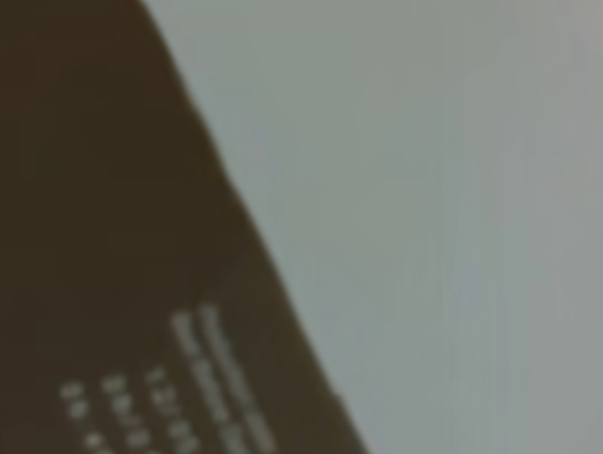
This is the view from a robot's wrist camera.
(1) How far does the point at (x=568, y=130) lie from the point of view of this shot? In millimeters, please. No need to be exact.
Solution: ~241 mm
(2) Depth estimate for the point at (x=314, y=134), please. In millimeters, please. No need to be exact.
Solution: ~219 mm
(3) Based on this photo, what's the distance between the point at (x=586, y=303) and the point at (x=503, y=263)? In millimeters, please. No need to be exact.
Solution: ~14 mm
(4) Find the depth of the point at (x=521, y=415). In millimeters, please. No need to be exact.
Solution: ~198 mm
